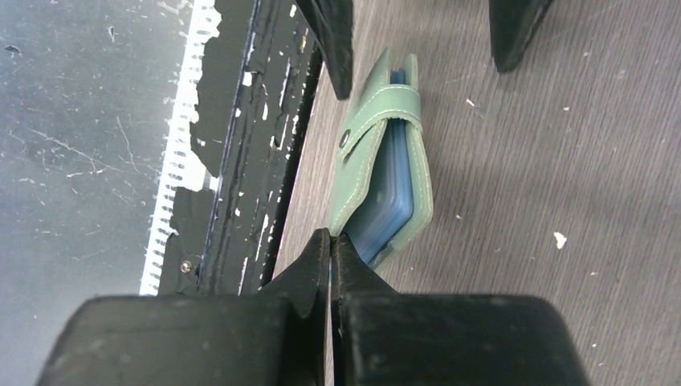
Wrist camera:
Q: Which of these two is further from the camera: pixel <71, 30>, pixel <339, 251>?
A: pixel <71, 30>
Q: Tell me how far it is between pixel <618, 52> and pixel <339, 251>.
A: 8.6 in
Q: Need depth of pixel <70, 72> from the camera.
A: 14.3 in
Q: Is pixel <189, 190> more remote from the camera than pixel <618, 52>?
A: yes
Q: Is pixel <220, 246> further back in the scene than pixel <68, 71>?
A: no
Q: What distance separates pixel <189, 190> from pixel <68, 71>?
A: 8.0 in
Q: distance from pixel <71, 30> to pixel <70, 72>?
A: 1.7 in
